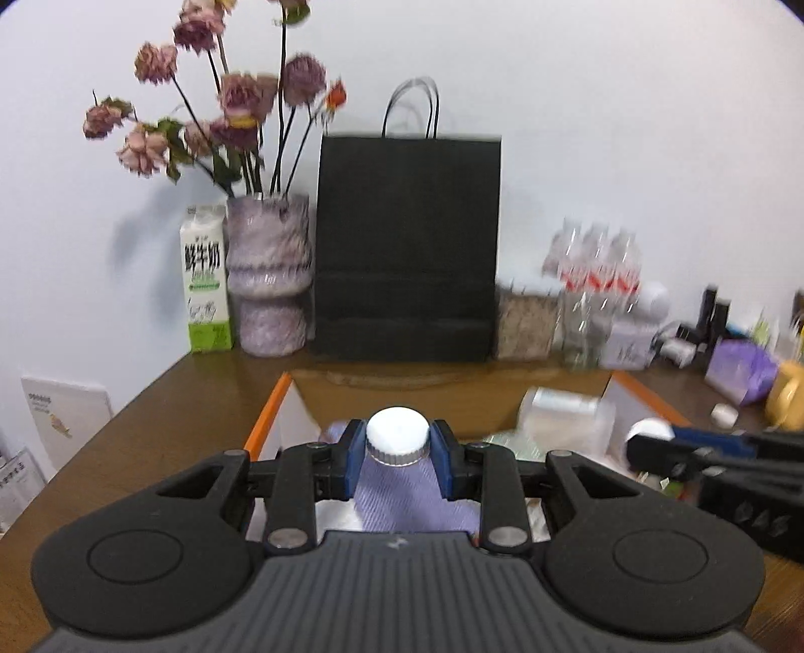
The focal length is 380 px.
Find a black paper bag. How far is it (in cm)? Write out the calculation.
Location: (408, 246)
Opposite edges: (316, 247), (496, 253)
Size in pixels = √((496 - 316)² + (253 - 247)²) = 180 px
True size ≈ 25.3 cm
Distance from the camera = focal length × true size / size in pixels = 380 × 25.3 / 180 = 53.4 cm
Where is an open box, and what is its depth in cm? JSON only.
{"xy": [269, 420], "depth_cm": 25.7}
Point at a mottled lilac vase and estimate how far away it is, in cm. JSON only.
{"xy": [269, 274], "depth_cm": 50.5}
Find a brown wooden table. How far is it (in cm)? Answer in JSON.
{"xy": [166, 417], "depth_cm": 36.7}
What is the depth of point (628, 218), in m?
0.598
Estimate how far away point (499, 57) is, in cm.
50.6
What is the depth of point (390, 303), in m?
0.531
